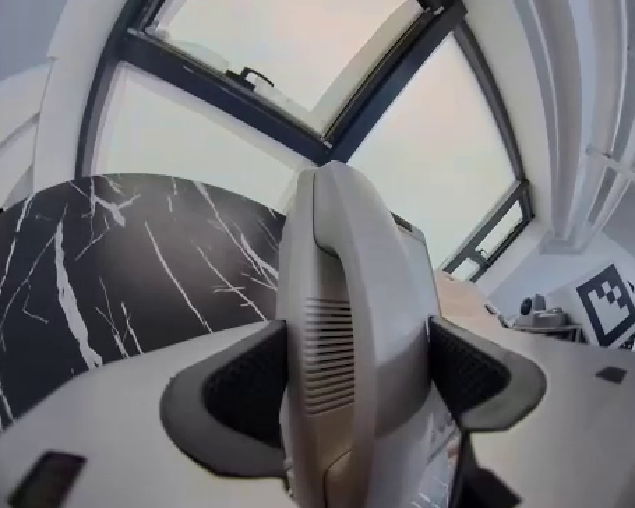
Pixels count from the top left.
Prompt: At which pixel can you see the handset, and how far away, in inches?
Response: (332,337), 4.3 inches

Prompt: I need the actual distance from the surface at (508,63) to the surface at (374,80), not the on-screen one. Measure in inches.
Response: approx 26.5 inches

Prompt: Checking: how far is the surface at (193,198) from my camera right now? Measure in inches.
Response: It's 17.0 inches away.

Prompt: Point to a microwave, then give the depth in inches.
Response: I can't see the microwave here.

